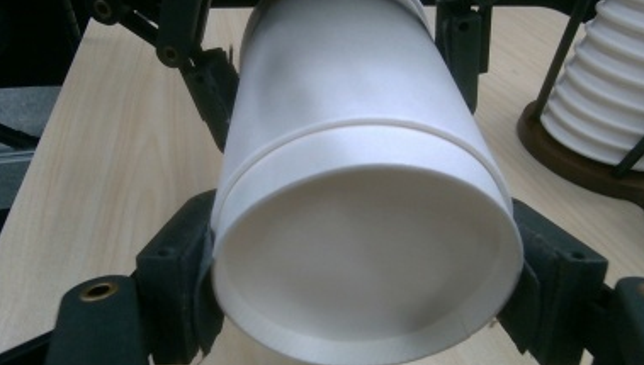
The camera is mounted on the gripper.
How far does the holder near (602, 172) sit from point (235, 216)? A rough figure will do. My estimate is 254 mm.
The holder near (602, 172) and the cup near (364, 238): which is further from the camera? The holder is more distant.
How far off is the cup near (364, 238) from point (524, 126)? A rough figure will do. It comes to 249 mm.
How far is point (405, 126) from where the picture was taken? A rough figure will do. Its depth is about 61 mm.
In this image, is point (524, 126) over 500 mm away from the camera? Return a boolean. false
